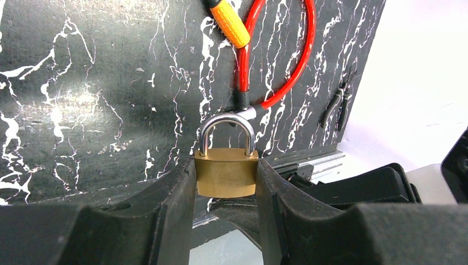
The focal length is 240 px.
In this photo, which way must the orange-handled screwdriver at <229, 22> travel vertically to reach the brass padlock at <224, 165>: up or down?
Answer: down
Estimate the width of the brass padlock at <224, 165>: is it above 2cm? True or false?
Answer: True
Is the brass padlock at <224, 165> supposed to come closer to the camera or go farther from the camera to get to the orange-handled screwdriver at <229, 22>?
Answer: farther
